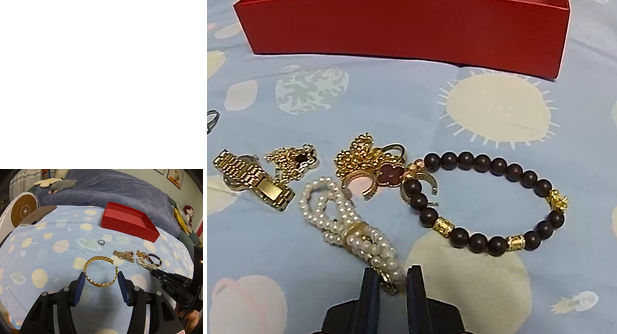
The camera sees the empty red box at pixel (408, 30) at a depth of 20.3 centimeters.
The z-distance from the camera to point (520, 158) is 16.3 centimeters.
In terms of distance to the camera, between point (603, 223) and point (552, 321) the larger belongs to point (603, 223).
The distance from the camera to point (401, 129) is 18.1 centimeters.
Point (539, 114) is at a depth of 18.1 centimeters.
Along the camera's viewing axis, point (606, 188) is 14.8 centimeters out.
